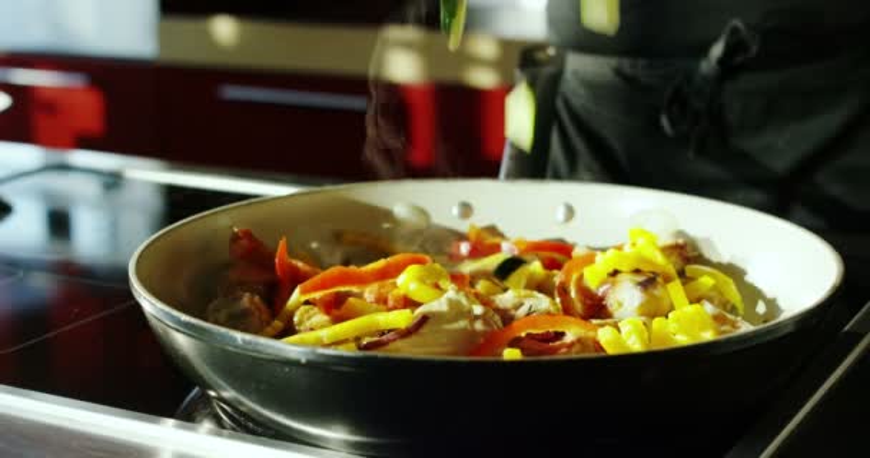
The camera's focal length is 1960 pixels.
How far is it from the browned meat piece seen at (239, 312) over to the piece of chicken seen at (636, 295)?
A. 10.3 centimeters B. 3.8 centimeters C. 6.3 centimeters D. 16.9 centimeters
D
Not the pixel distance, the real one: how far is the point at (588, 368) from the pan rim seen at (374, 357)?
A. 7.6 centimeters B. 1.1 centimeters C. 2.1 centimeters D. 4.0 centimeters
A
Need the closer of the piece of chicken seen at (636, 295) and the pan rim to the camera.
A. the piece of chicken B. the pan rim
B
